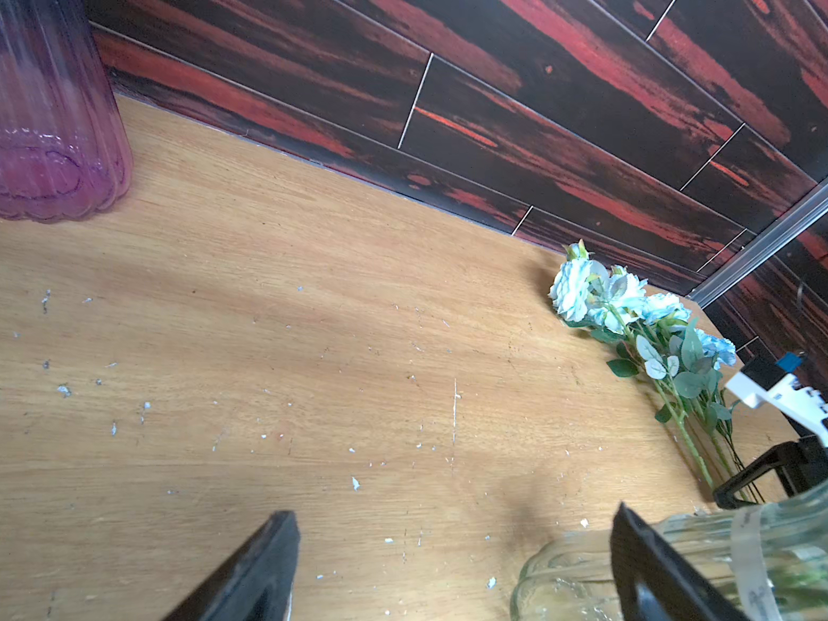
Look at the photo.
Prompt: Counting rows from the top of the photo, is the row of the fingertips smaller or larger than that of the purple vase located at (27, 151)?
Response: The row number is larger for the fingertips.

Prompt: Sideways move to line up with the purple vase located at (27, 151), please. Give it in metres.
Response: Should be 0.26 m to the left.

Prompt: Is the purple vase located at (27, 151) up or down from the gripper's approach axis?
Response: It's up in the gripper's frame.

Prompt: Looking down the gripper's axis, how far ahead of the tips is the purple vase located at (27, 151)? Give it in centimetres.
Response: Approx. 18 cm.

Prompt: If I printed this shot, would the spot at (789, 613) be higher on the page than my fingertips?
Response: No.

